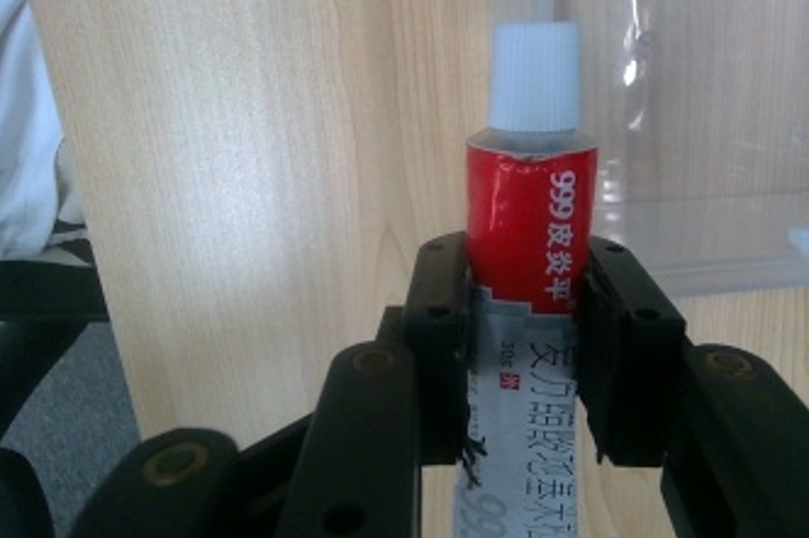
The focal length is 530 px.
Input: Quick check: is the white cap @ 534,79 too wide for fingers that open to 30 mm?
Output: no
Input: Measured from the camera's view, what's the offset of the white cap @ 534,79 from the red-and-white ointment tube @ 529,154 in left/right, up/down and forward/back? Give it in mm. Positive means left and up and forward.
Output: [-1, 12, 1]
